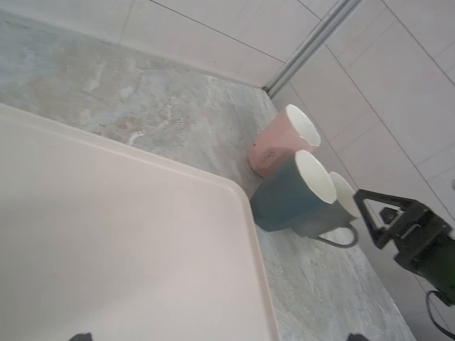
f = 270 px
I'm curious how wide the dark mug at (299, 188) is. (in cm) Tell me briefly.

In reality, the dark mug at (299, 188) is 7 centimetres wide.

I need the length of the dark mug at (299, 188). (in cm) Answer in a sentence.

At its longest, the dark mug at (299, 188) measures roughly 13 centimetres.

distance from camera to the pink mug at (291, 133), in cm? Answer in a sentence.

The camera is separated from the pink mug at (291, 133) by 42 centimetres.

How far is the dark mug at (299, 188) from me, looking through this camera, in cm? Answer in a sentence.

The dark mug at (299, 188) lies at roughly 35 centimetres from the camera.

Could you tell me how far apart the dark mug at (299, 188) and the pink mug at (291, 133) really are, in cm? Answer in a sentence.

A straight line from the dark mug at (299, 188) to the pink mug at (291, 133) would be 10 centimetres long.

